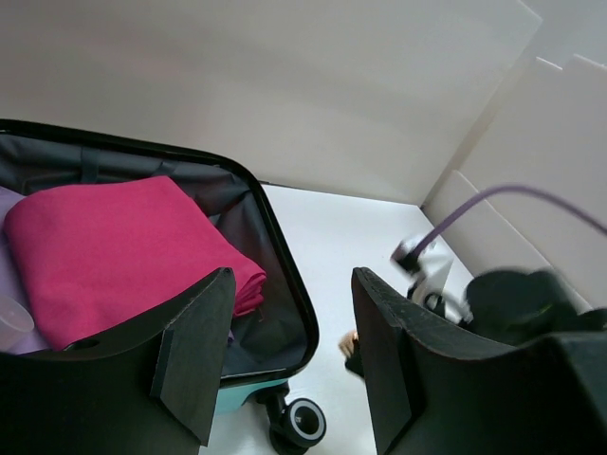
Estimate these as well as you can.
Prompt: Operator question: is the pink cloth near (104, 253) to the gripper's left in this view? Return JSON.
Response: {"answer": true}

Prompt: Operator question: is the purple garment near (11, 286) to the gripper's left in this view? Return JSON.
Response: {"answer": true}

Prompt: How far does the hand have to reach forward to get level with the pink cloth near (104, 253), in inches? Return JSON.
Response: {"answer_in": 7.1}

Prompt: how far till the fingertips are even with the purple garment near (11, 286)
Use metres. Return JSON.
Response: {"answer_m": 0.122}

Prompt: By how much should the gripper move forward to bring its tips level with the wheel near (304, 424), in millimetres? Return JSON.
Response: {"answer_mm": 17}

